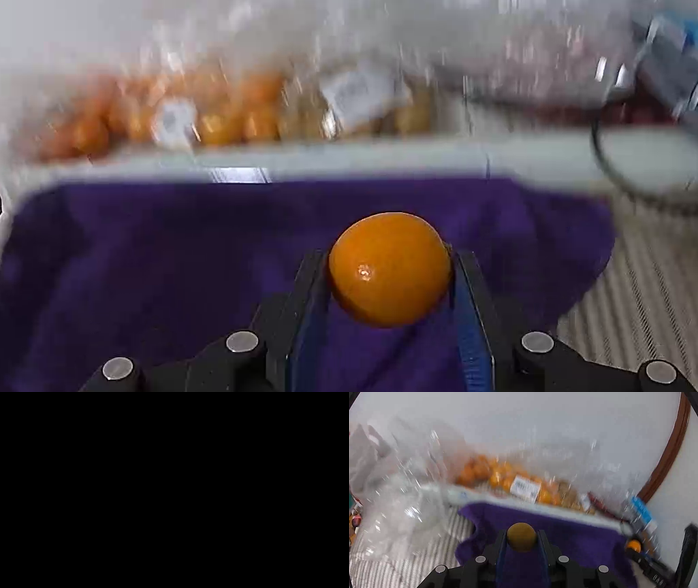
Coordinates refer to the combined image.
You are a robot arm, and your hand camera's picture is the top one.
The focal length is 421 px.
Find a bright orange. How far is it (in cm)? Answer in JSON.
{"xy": [390, 269], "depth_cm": 10.6}
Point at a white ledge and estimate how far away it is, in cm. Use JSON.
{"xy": [382, 158], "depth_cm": 22.7}
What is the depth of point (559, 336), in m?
0.170
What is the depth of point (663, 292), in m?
0.173
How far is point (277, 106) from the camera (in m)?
0.300
